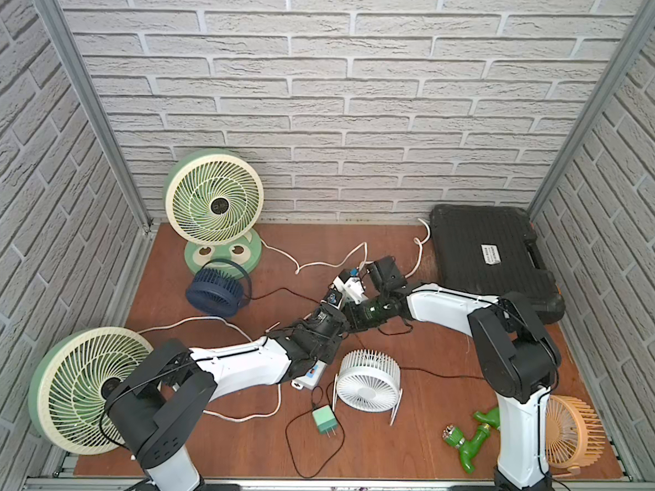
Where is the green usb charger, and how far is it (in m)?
(325, 413), 0.850 m
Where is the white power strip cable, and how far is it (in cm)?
(418, 242), 112.8 cm
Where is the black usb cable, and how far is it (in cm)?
(312, 411), 85.0 cm
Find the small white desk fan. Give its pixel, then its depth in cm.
(369, 380), 78.7 cm
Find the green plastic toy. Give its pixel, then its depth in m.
(490, 420), 0.848 m
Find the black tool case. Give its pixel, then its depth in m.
(489, 250), 1.066 m
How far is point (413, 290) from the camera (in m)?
0.75
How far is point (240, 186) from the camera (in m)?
0.94
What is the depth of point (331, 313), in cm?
71.3
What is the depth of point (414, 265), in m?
1.11
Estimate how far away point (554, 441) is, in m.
0.76
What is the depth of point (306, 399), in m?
0.89
